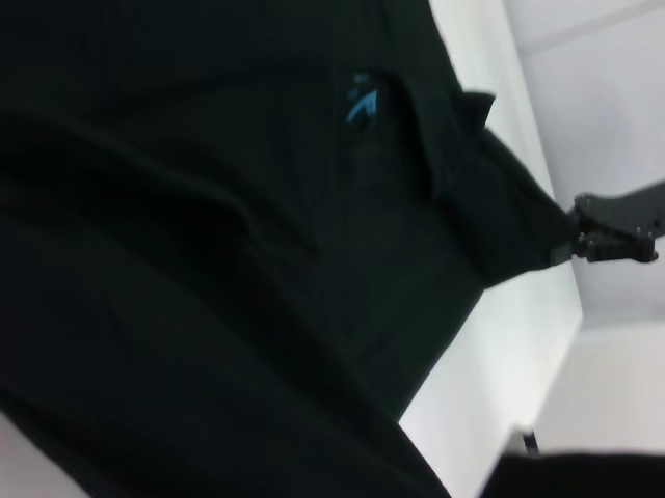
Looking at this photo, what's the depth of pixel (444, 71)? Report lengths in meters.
Roughly 0.531 m from the viewpoint.
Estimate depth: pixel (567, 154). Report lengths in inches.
Approximately 34.6 in.
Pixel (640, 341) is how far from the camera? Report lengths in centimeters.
89.8 cm or so.
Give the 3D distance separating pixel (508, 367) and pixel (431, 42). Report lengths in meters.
About 0.277 m.
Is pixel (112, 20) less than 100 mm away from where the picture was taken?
No.
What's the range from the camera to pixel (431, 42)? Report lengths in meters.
Around 0.520 m.
